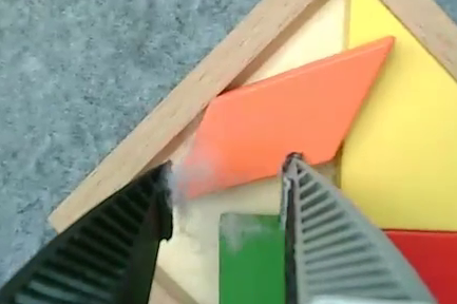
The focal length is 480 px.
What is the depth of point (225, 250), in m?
0.135
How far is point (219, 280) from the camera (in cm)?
13.9
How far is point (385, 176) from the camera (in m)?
0.128
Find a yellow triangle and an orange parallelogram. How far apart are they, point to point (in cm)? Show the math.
Yellow triangle: pixel (433, 138), depth ~ 12.5 cm
Orange parallelogram: pixel (285, 121), depth ~ 12.5 cm
Gap across the image ~ 3.9 cm
Depth gap = 12.5 - 12.5 = 0.0 cm
Straight-line distance = sqrt(gap across the image**2 + depth gap**2) = sqrt(3.9**2 + 0.0**2) = 3.9 cm
